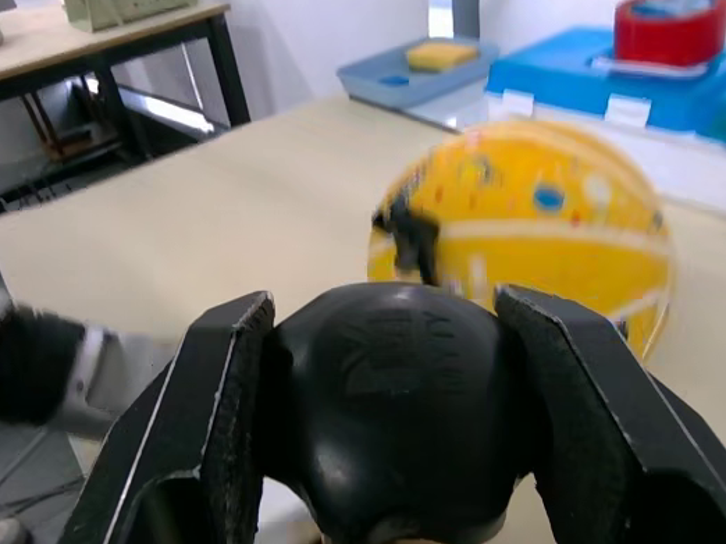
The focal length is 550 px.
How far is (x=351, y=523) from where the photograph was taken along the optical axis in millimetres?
67

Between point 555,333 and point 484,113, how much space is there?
0.697 metres

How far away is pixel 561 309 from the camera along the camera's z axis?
81mm

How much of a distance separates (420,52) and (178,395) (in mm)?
887

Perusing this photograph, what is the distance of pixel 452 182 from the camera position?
11.06 inches

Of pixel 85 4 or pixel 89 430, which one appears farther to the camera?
pixel 85 4

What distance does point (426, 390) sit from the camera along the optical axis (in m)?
0.074

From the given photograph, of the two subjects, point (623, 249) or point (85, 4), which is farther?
point (85, 4)

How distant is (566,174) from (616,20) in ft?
1.289

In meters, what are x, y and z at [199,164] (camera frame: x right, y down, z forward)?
(-0.225, -0.147, 0.738)

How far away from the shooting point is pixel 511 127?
30.2cm

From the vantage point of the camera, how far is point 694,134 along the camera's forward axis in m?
0.474

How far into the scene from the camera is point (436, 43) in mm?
882

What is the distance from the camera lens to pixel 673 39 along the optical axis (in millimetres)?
518

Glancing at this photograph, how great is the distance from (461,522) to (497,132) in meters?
0.262

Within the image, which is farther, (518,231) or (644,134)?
(644,134)

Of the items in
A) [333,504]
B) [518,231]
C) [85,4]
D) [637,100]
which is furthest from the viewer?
[85,4]

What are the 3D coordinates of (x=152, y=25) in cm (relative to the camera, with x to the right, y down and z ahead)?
(-53.5, -62.5, 134.8)

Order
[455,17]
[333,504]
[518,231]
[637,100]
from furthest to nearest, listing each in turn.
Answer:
[455,17], [637,100], [518,231], [333,504]

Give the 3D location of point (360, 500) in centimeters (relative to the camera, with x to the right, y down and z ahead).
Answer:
(0.0, 2.8, 6.7)

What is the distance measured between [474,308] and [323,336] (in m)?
0.026

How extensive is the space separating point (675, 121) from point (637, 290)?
292 millimetres

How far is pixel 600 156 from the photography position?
278mm
